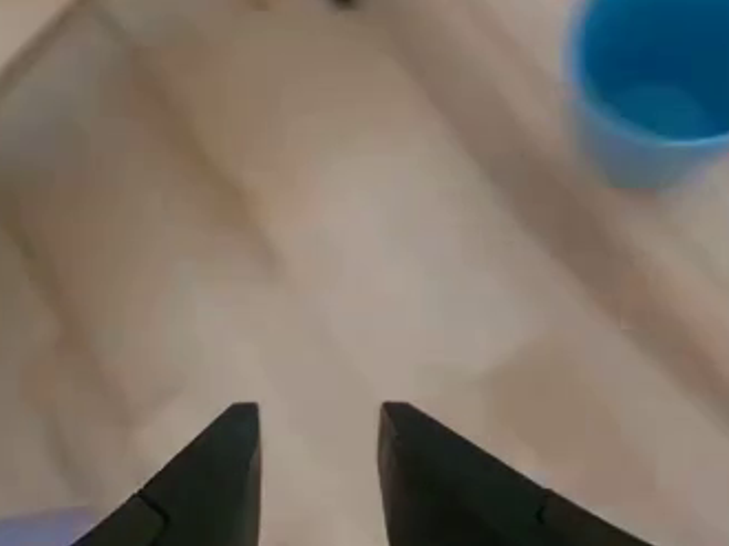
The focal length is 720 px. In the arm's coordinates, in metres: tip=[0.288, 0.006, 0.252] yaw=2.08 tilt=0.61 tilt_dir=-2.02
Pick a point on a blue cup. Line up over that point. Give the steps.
Blue cup: at (696, 29)
Going straight down, the gripper lands at: (484, 407)
Offset right in the picture ≈ 0.095 m
Offset up in the picture ≈ 0.156 m
Picture right, in the arm's axes = (cos(yaw), sin(yaw)) = (cos(2.08), sin(2.08)) = (-0.487, 0.873)
Picture up, in the arm's axes = (-sin(yaw), cos(yaw)) = (-0.873, -0.487)
Move = offset right × picture right + offset up × picture up = 0.095 × (-0.487, 0.873) + 0.156 × (-0.873, -0.487) = (-0.182, 0.007) m
Goal = tip + move = (0.288, 0.006) + (-0.182, 0.007) = (0.106, 0.013) m
Length of the move = √((-0.182)² + 0.007²) = 0.182 m
Lined up to begin with (within 0.02 m)? 0.182 ≥ 0.02, so no
